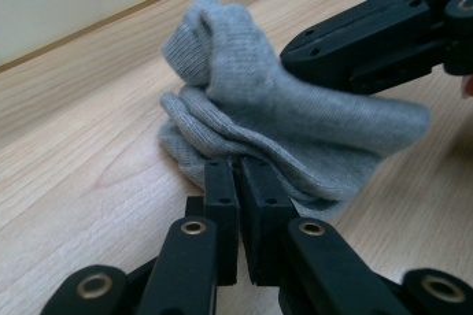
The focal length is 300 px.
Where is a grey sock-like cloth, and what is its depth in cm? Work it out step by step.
Location: (244, 111)
Edge pixels: (175, 70), (366, 177)
Size in the image = √((366 - 175)² + (177 - 70)²) = 219 px
Actual size ≈ 6.9 cm
Distance from the camera = focal length · actual size / size in the image = 300 · 6.9 / 219 = 9.5 cm
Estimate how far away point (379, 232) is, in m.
0.12
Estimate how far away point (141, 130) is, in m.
0.14
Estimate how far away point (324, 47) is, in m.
0.09
